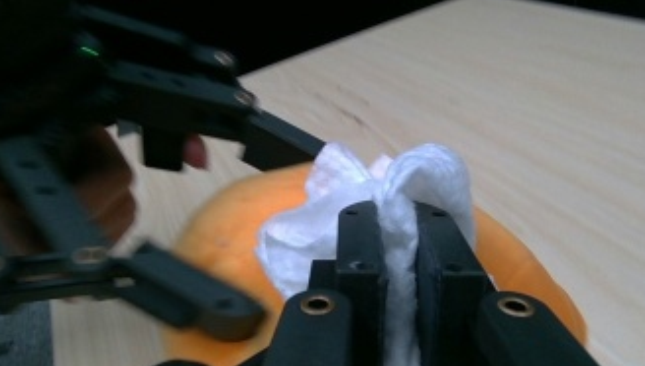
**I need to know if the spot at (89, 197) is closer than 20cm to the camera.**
yep

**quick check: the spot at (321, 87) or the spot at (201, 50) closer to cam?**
the spot at (201, 50)

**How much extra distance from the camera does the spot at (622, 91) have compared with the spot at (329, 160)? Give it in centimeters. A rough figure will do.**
roughly 22cm

